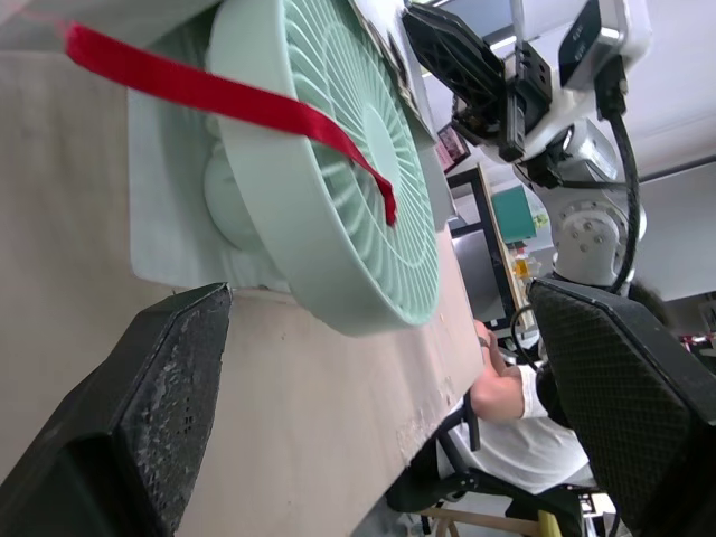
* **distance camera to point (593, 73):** 0.23 meters
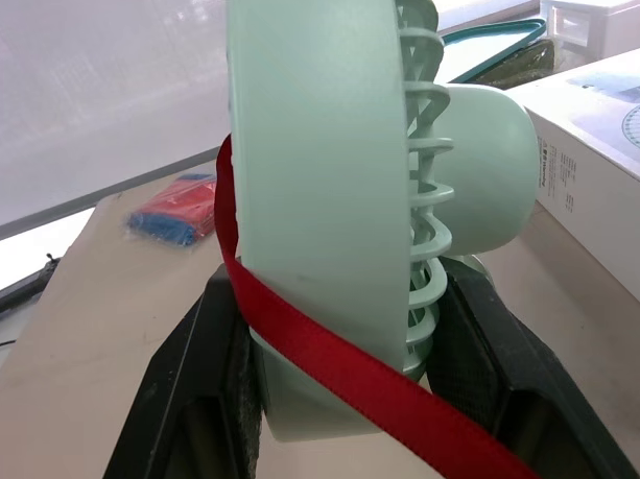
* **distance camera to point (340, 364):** 0.06 meters
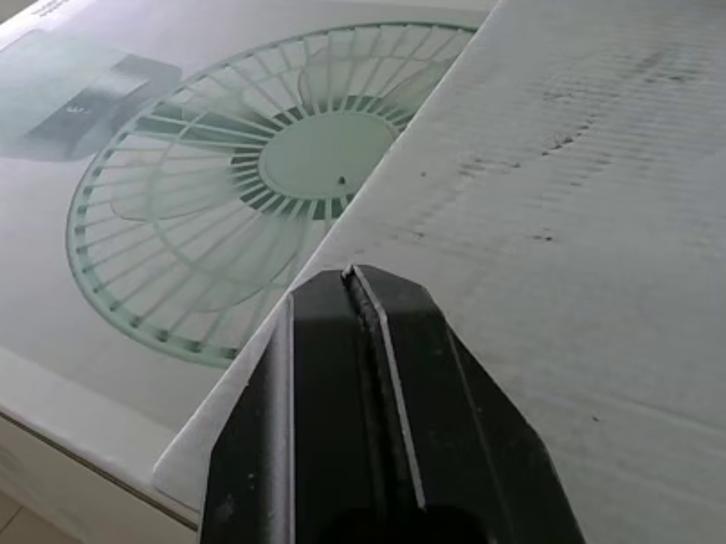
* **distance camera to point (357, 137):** 0.16 meters
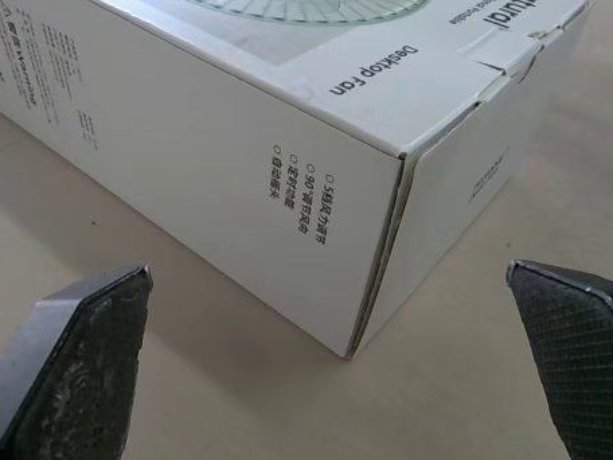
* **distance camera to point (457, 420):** 0.15 meters
